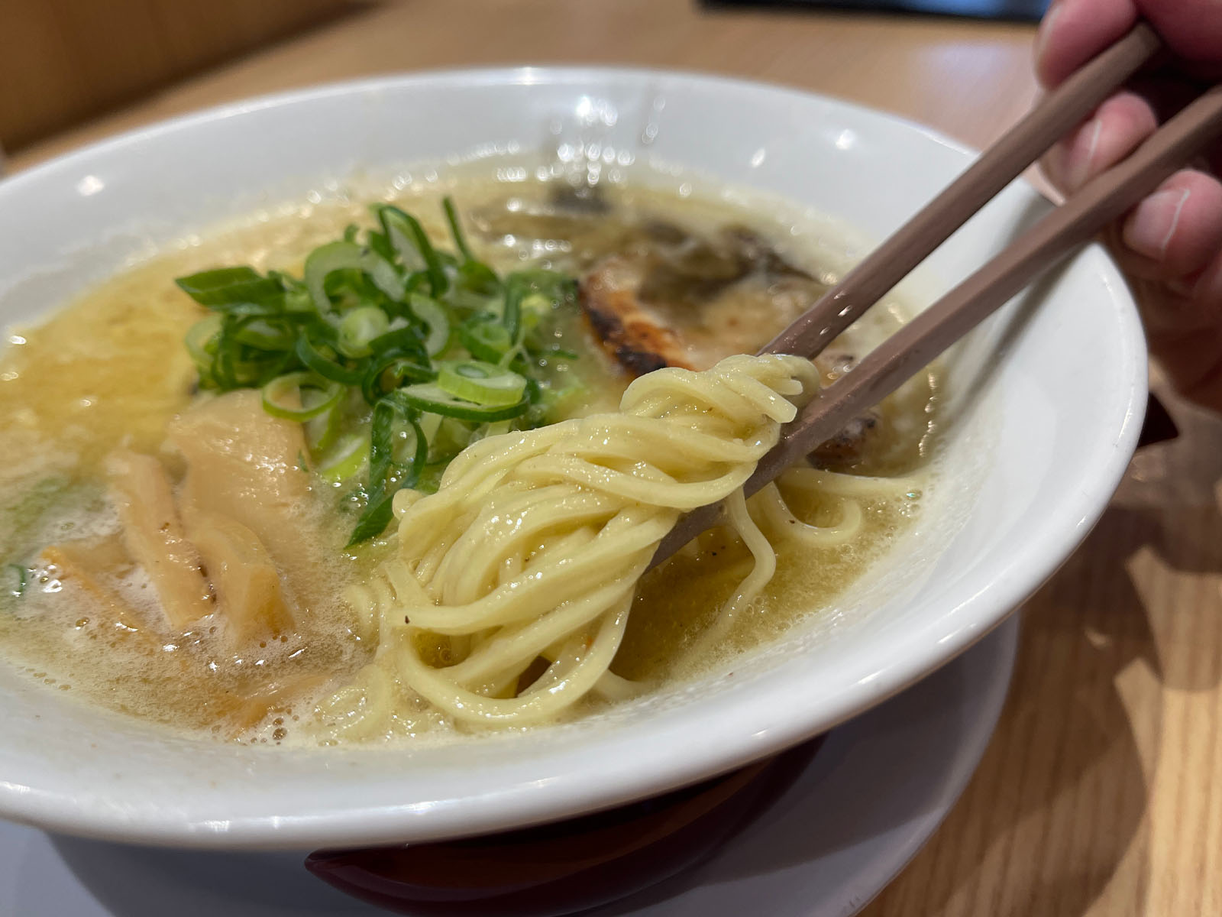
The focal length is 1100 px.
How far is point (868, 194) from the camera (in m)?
0.24
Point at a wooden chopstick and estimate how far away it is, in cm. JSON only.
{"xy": [965, 195], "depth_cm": 18.0}
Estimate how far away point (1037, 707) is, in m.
0.18
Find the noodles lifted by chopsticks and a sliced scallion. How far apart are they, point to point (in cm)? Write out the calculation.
Noodles lifted by chopsticks: at (561, 545), depth ≈ 14.4 cm
Sliced scallion: at (456, 405), depth ≈ 17.8 cm
Difference across the image ≈ 2.7 cm
Depth difference = 17.8 - 14.4 = 3.4 cm
Distance = sqrt(difference across the image^2 + depth difference^2) = sqrt(2.7^2 + 3.4^2) = 4.3 cm
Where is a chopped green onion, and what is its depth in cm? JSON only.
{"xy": [383, 352], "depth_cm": 19.7}
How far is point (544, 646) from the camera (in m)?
0.14
